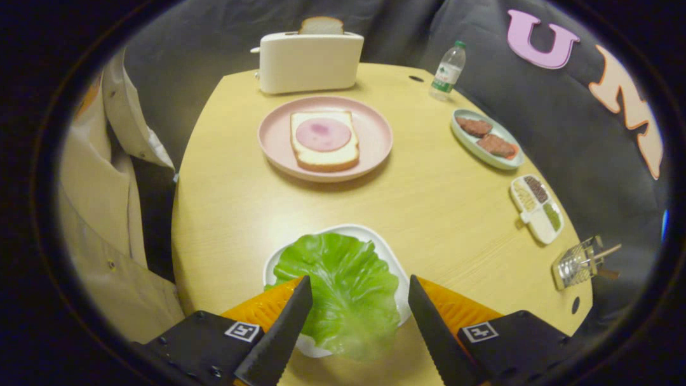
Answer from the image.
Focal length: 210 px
Point to the toaster, then give the depth in inches. Don't guess: give "None" if it isn't shown.
column 310, row 63, 13 in
Let me know the depth of the lettuce leaf. Answer in inches. A rough figure will do. Don't guess: give "None" if it isn't shown.
6
How far away does the spot at column 530, row 138 sit from the point where this was shot? Answer in inches. A rough figure will do.
17
How far is it from the white tray at column 382, row 244 over to the spot at column 525, row 178? Answer in inches. A rough figure will do. Don't guess: give "None" if it isn't shown.
14
Tell me the distance from the viewpoint to the pink plate. Answer in inches. A rough figure will do. Don't guess: give "None" if it isn't shown.
13
